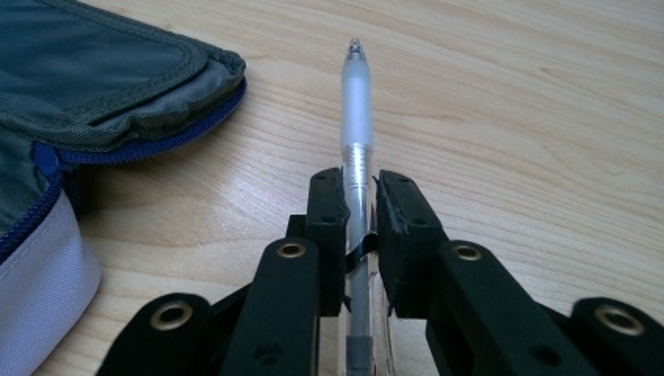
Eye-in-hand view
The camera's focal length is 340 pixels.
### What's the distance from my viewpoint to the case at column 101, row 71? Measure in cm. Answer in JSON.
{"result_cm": 14.3}

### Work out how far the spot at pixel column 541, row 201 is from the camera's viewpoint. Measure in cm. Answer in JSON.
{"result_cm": 16.0}

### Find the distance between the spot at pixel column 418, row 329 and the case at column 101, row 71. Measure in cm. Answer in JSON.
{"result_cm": 16.7}

